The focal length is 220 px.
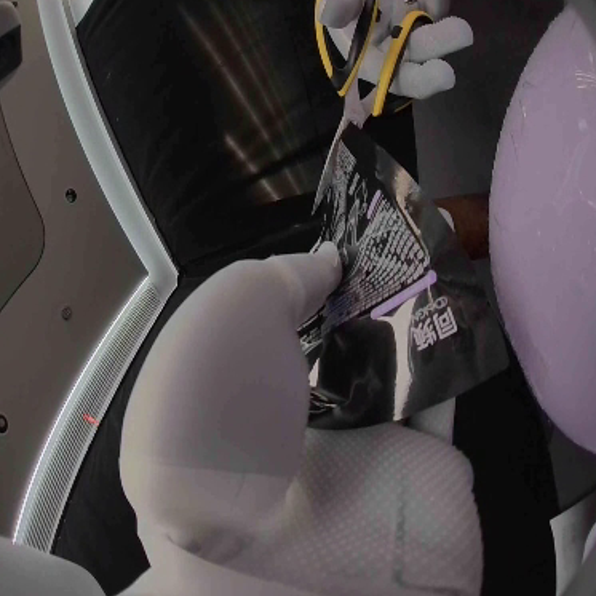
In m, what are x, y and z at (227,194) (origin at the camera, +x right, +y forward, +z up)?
(-0.434, 1.244, 0.521)

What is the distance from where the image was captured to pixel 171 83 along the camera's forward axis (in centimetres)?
86.9

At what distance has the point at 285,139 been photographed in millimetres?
1070

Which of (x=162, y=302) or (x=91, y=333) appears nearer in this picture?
(x=91, y=333)

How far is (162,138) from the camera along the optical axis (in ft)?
3.357

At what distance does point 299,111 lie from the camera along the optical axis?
98.2cm

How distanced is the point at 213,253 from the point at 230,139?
663 mm

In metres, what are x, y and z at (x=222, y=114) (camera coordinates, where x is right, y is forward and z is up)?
(-0.407, 0.993, 0.821)

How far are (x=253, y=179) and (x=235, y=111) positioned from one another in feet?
1.113

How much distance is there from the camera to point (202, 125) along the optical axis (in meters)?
1.016

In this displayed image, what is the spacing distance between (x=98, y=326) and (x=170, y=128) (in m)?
1.036

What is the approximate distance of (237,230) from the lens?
4.527 feet

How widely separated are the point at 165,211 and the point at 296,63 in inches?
44.48

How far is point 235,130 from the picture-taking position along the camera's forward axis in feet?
3.421

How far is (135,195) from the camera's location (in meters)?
1.148

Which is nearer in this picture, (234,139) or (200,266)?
(234,139)

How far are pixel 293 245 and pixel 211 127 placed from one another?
0.740 metres

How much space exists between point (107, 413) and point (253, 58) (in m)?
1.742

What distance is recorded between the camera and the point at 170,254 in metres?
1.461

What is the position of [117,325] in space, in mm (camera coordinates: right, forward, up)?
(-1097, 1034, -136)
